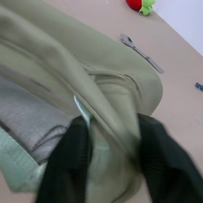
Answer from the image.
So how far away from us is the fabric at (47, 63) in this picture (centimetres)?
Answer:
~9.6 centimetres
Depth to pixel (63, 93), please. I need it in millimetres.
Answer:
~102 millimetres
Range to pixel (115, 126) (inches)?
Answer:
~3.0 inches
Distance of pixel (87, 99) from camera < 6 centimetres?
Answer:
No
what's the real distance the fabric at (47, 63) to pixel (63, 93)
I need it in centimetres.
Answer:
~2.0 centimetres
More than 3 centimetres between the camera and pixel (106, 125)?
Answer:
Yes
